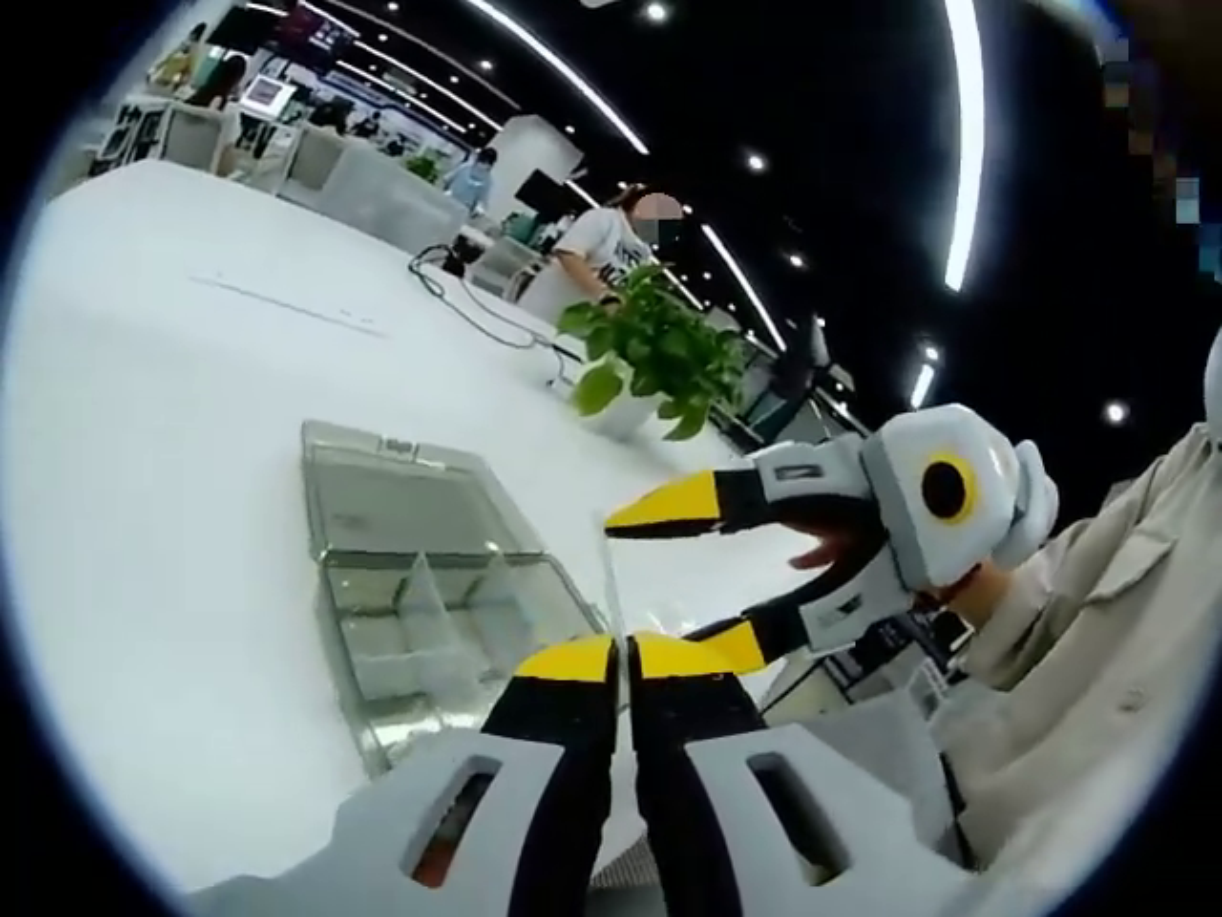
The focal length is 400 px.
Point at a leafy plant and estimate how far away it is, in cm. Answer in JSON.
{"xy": [652, 344], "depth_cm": 66.5}
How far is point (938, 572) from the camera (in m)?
0.125
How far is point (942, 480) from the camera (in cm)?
11.9
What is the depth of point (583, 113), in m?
3.747
